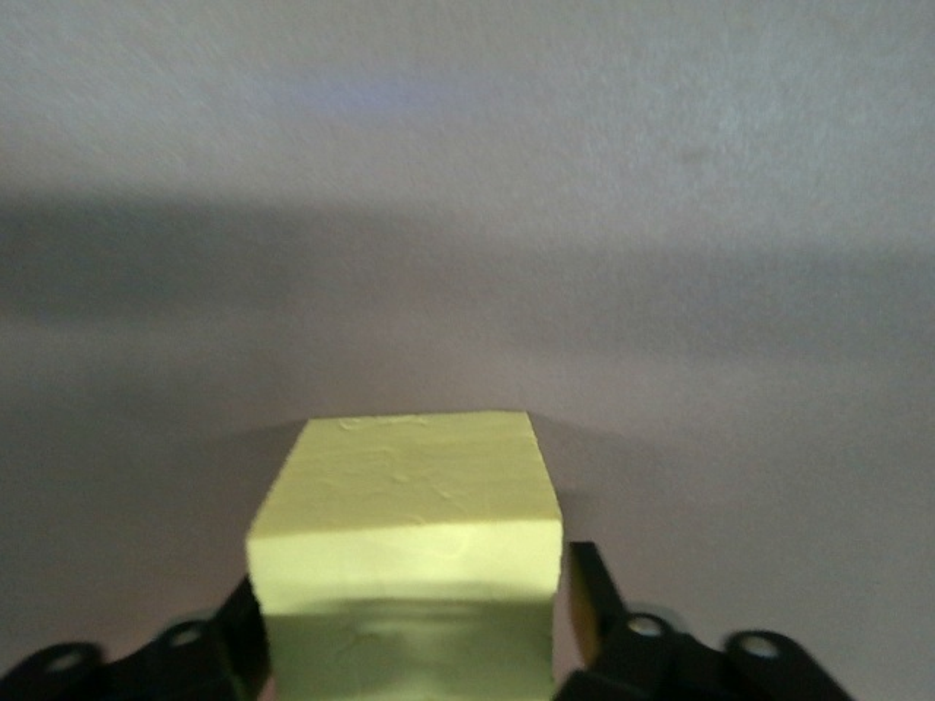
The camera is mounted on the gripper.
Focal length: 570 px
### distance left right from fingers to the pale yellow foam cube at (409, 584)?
left by 0.2 centimeters

